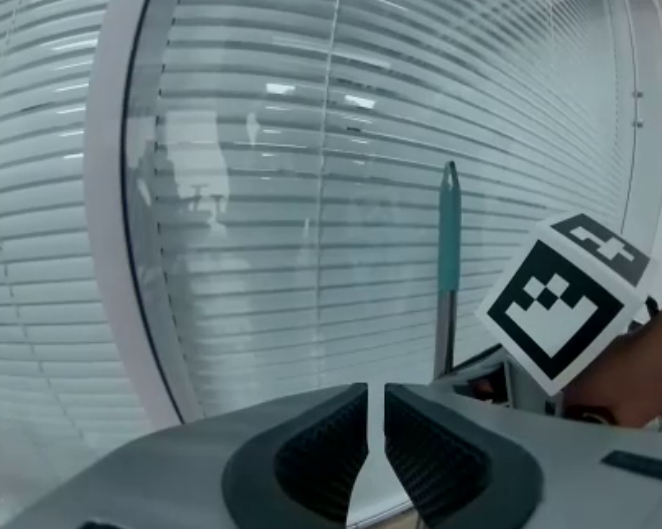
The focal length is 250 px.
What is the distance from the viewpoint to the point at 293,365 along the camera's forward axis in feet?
0.924

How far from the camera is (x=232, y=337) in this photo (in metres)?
0.248

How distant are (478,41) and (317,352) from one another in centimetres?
42.5

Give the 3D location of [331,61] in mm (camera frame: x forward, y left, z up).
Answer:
(185, 7, 179)

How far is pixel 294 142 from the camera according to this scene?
8.00 inches

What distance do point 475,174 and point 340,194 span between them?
17.8cm

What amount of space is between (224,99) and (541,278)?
0.248 meters

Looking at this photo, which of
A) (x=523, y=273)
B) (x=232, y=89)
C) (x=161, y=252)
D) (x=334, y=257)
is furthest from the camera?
(x=334, y=257)

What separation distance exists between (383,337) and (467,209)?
0.198 metres

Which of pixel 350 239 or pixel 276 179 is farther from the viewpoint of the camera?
pixel 350 239

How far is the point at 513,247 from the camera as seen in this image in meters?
0.323

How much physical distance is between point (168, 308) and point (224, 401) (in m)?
0.133

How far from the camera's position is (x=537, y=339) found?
0.297 ft

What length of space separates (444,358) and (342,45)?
11.71 inches

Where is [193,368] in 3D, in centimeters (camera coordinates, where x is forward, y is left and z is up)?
(24.5, 14.9, -10.9)

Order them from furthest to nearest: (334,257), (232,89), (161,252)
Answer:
(334,257), (161,252), (232,89)

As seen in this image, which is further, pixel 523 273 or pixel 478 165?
pixel 478 165

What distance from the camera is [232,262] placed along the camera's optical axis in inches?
8.82

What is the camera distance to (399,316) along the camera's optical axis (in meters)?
0.302

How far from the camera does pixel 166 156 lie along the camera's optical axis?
0.179m

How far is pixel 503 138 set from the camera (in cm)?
25.6

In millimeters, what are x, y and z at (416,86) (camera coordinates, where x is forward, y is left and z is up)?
(210, -80, 184)

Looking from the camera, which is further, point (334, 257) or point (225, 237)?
point (334, 257)
